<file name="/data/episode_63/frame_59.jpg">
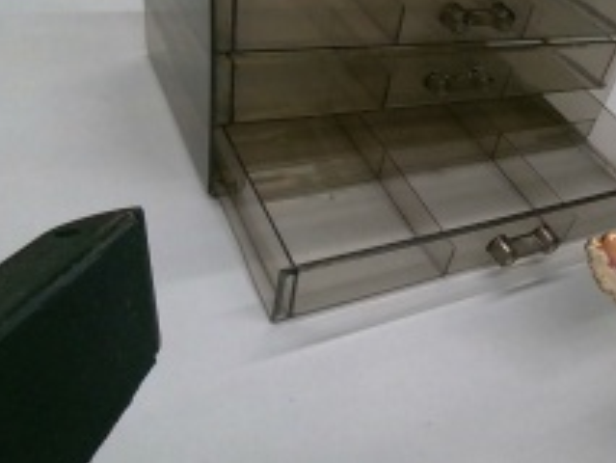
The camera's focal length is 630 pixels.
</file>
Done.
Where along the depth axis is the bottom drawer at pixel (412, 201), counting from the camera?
The bottom drawer at pixel (412, 201) is at a depth of 0.302 m.
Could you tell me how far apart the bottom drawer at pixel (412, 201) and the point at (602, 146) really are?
The actual distance between the bottom drawer at pixel (412, 201) and the point at (602, 146) is close to 0.134 m.
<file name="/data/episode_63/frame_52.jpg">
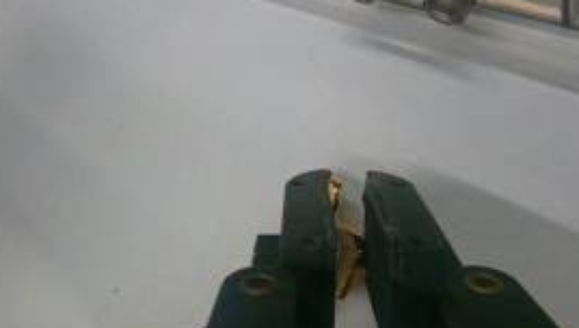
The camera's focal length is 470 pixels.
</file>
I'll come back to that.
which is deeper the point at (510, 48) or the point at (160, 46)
Comparing the point at (160, 46) and the point at (510, 48), the more distant object is the point at (160, 46).
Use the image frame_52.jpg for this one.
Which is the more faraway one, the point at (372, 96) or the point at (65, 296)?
Of the pair the point at (372, 96) and the point at (65, 296), the one farther out is the point at (65, 296).
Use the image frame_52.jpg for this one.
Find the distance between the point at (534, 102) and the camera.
Relative to the camera, the point at (534, 102) sits at a depth of 0.108 m.
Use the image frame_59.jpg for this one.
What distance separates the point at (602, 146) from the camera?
The camera's distance to the point at (602, 146) comes out to 0.346 m.
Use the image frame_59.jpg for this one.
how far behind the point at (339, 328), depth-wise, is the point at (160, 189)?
Depth-wise, the point at (160, 189) exceeds the point at (339, 328) by 0.046 m.
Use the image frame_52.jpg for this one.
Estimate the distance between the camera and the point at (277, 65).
From where the picture was taken, the point at (277, 65) is about 0.151 m away.
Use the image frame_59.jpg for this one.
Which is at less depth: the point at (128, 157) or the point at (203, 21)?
Looking at the point at (128, 157) and the point at (203, 21), what sits nearer the lens is the point at (203, 21).
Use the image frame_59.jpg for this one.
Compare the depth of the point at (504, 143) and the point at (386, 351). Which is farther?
Between the point at (504, 143) and the point at (386, 351), the greater distance from the camera belongs to the point at (504, 143).
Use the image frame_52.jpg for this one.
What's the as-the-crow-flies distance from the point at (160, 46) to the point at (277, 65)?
As the crow flies, the point at (160, 46) to the point at (277, 65) is 0.057 m.
